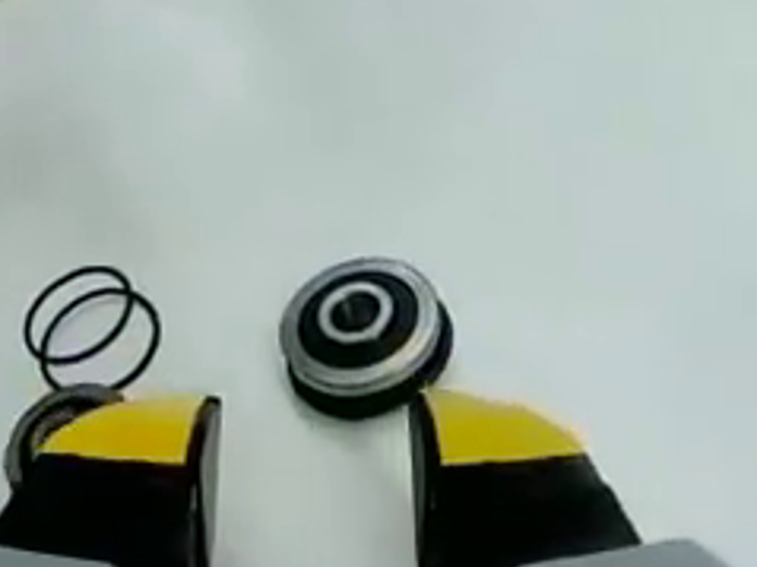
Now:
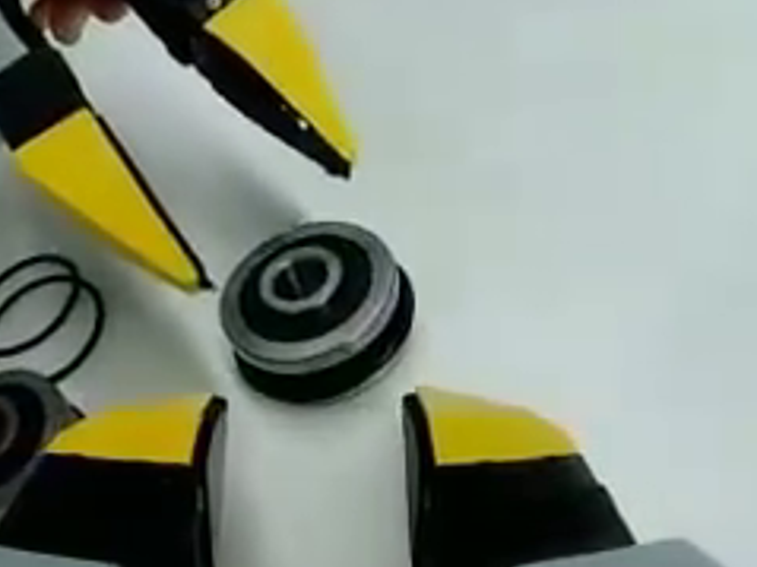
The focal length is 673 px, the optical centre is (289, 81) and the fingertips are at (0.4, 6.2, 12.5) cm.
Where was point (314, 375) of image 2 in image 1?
[366, 398]
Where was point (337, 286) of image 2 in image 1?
[388, 320]
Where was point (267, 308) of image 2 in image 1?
[325, 338]
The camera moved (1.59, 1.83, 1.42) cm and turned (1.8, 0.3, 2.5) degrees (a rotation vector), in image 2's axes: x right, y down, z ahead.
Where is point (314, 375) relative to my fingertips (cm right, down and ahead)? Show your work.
Match in image 1: (366, 398)
Lens distortion: too large to triangulate
Depth ≈ 13.2 cm
Right of the camera ≈ 0.5 cm
Down from the camera ≈ 6.2 cm
Offset = (right, down, depth) − fingertips = (0.5, 6.2, 13.2) − (0.4, 6.2, 12.5) = (0.1, 0.0, 0.7) cm
Is that point where the fingertips would close? maybe
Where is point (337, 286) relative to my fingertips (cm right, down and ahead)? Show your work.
Match in image 1: (388, 320)
Lens distortion: too large to triangulate
Depth ≈ 14.0 cm
Right of the camera = (x − centre x) × depth ÷ focal length = (337 − 289) × 14.0 ÷ 673 = 1.0 cm
Down from the camera = (y − centre y) × depth ÷ focal length = (286 − 81) × 14.0 ÷ 673 = 4.3 cm
Offset = (right, down, depth) − fingertips = (1.0, 4.3, 14.0) − (0.4, 6.2, 12.5) = (0.6, -1.9, 1.5) cm
Is that point where the fingertips would close? maybe
